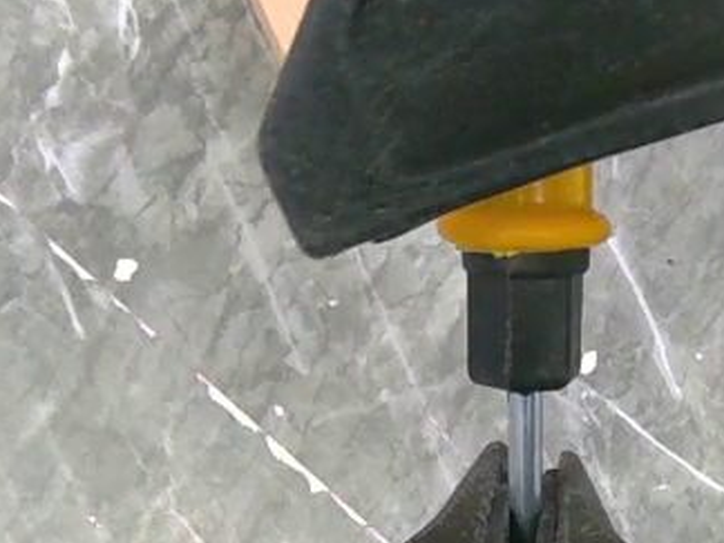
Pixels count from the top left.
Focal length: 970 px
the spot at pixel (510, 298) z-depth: 10.6 centimeters.
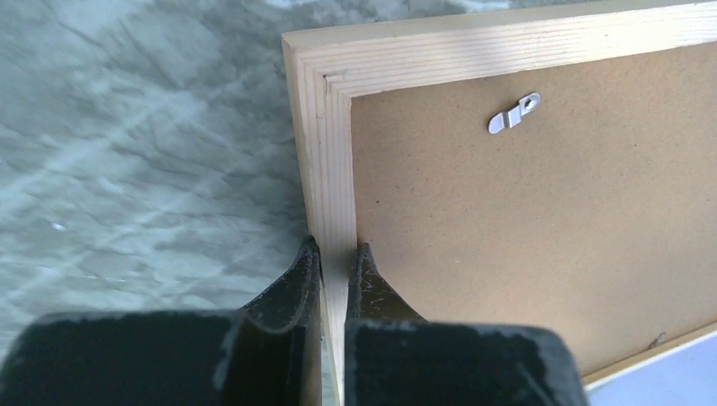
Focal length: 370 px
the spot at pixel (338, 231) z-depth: 13.7 centimeters.
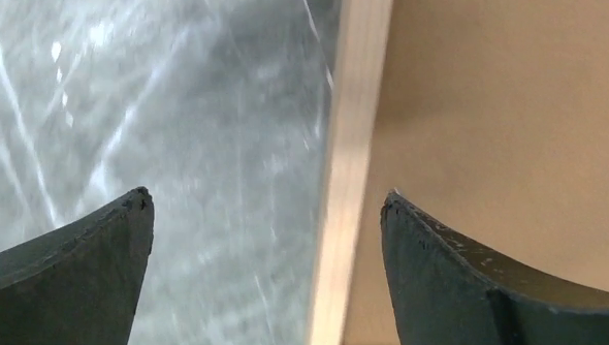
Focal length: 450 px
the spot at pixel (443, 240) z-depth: 10.1 centimeters.
